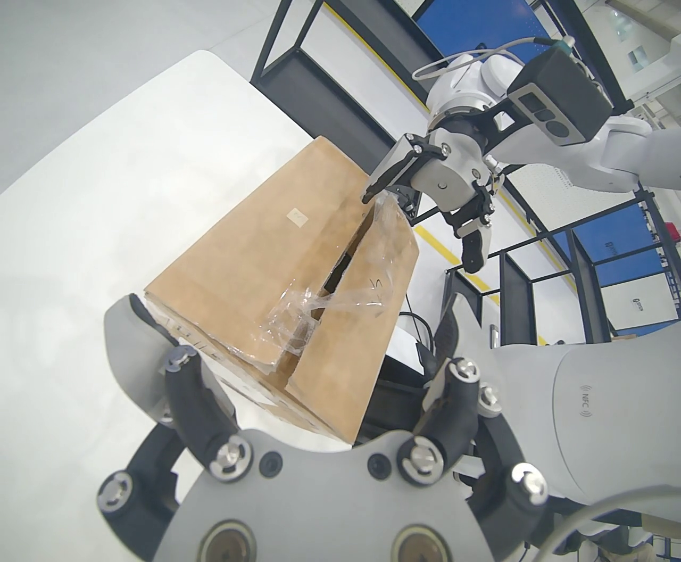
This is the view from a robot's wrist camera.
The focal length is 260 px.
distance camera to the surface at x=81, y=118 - 0.852 m
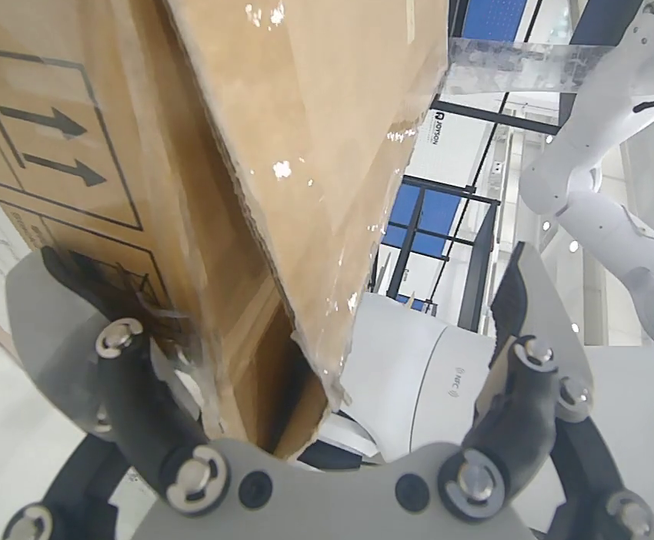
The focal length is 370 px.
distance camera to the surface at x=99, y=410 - 0.082 m
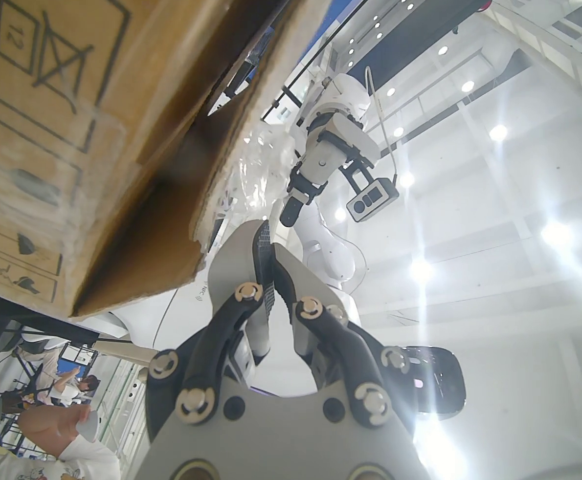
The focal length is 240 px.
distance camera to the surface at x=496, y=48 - 3.835 m
